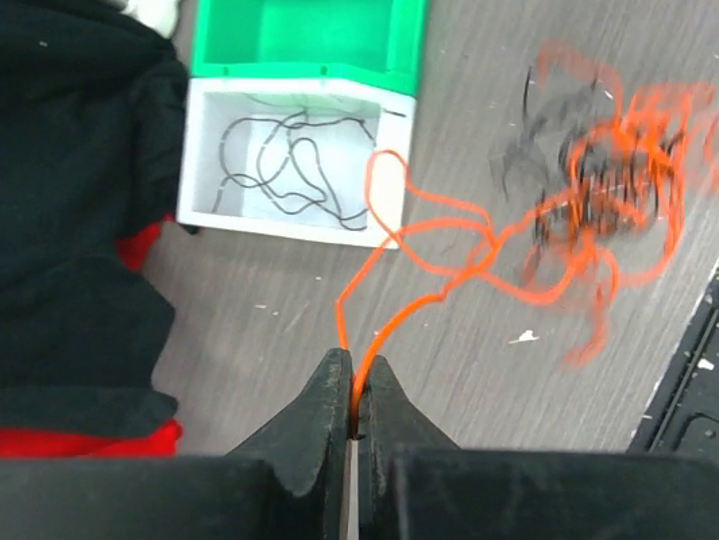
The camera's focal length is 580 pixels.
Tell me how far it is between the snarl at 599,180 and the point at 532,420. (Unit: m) Around 0.192m.
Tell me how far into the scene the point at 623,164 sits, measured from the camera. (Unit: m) Somewhere near 0.431m.
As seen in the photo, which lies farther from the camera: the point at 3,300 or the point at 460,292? It would be the point at 460,292.
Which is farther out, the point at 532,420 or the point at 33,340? The point at 532,420 is further away.
